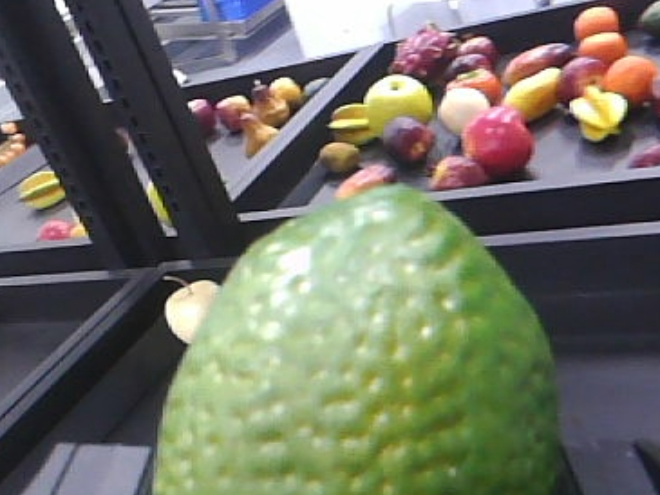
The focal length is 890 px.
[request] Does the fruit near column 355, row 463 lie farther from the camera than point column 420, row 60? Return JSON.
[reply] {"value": false}
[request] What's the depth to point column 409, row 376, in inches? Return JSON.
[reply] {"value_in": 4.1}
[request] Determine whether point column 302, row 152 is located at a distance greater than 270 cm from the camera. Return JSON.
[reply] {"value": false}
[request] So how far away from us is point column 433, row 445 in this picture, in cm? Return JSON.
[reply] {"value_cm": 10.3}
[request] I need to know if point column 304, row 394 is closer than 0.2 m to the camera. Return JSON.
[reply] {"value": true}
